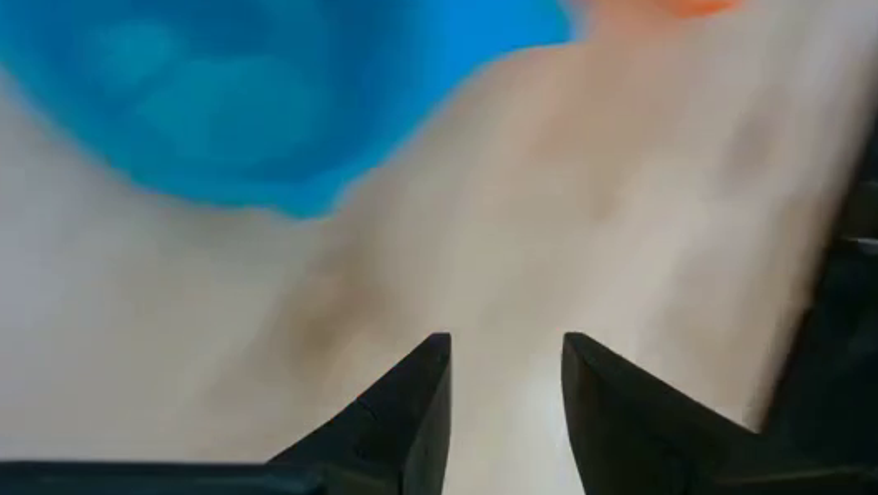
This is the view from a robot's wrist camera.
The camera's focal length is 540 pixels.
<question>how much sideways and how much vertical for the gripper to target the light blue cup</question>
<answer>left by 6.9 centimetres and up by 5.4 centimetres</answer>
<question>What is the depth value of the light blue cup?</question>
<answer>approximately 15.0 centimetres</answer>
